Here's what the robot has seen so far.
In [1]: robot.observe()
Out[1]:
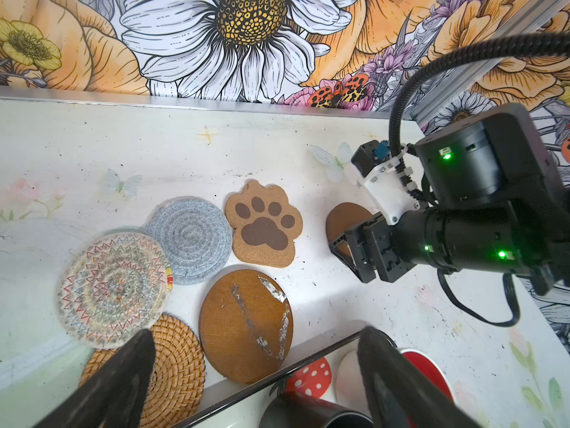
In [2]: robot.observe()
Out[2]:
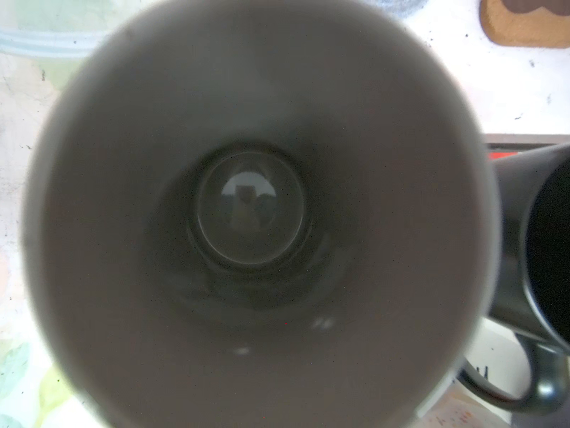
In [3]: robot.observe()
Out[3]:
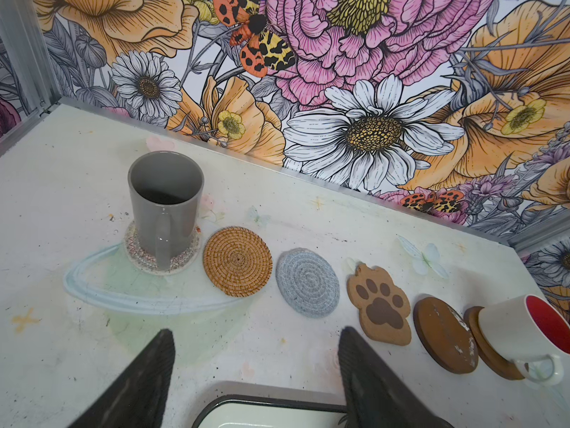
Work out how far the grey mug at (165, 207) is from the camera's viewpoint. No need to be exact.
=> 236 millimeters
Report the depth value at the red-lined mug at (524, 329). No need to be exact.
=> 419 millimeters
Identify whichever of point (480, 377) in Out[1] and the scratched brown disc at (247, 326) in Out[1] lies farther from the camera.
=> point (480, 377) in Out[1]
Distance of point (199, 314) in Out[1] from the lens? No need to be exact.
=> 262 millimeters
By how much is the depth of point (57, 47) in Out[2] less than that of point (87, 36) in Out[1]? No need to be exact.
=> 114 millimeters
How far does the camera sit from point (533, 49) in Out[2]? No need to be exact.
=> 217 millimeters
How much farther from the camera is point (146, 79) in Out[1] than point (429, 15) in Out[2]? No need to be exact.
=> 148 millimeters
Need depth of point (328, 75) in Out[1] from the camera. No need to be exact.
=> 490 millimeters
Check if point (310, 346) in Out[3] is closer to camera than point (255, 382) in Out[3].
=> no
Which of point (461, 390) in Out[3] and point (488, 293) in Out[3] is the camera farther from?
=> point (488, 293) in Out[3]
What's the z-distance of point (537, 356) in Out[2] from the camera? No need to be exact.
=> 122 millimeters
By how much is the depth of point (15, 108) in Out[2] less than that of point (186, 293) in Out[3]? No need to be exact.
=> 156 millimeters
